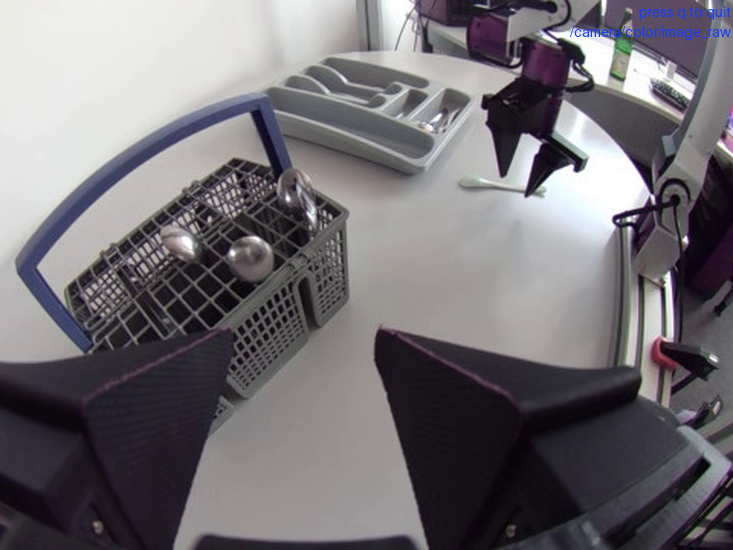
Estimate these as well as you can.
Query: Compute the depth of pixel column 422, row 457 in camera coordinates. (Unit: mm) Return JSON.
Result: {"estimate_mm": 79}
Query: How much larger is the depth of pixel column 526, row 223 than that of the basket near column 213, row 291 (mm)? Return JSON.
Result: {"estimate_mm": 197}
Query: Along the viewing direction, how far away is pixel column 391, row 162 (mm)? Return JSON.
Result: {"estimate_mm": 469}
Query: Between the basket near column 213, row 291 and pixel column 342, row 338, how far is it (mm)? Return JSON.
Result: {"estimate_mm": 142}
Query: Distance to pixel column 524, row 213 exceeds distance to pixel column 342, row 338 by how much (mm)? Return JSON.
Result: {"estimate_mm": 106}
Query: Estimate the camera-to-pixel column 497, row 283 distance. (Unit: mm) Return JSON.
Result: {"estimate_mm": 368}
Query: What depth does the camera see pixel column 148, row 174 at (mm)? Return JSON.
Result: {"estimate_mm": 509}
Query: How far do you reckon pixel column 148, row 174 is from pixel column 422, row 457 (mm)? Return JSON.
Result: {"estimate_mm": 627}
